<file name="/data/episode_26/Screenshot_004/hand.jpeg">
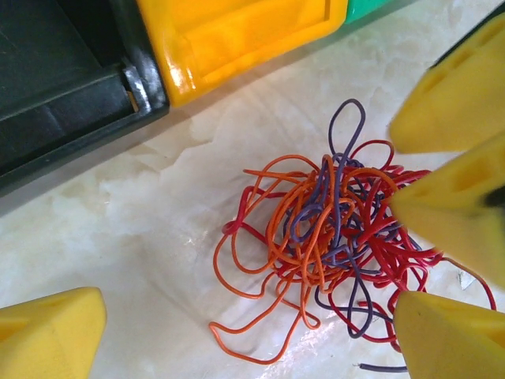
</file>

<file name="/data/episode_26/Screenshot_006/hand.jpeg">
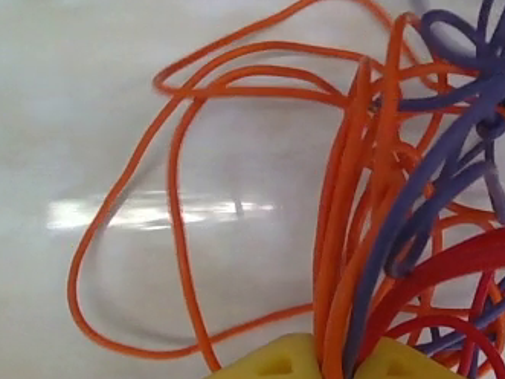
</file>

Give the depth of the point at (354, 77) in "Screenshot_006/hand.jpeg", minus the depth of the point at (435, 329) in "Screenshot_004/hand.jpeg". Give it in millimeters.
59

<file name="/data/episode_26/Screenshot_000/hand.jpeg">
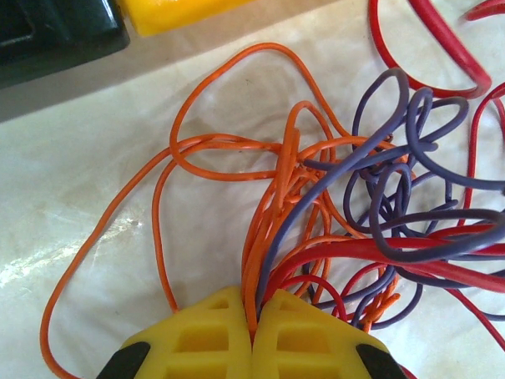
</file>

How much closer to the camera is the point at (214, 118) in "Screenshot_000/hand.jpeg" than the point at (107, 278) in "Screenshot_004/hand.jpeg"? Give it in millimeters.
48

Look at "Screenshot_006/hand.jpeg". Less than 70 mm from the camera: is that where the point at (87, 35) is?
Nope

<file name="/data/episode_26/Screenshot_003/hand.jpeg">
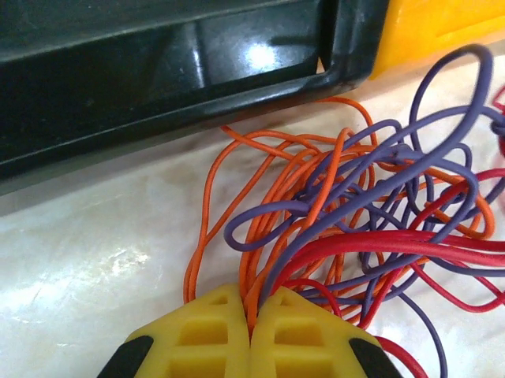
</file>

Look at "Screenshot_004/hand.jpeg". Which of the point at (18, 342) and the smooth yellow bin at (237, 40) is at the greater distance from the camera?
smooth yellow bin at (237, 40)

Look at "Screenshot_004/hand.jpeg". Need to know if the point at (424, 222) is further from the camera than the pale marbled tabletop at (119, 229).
Nope

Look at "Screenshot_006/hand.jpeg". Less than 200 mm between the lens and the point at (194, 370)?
Yep

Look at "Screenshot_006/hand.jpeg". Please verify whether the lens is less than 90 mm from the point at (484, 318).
Nope

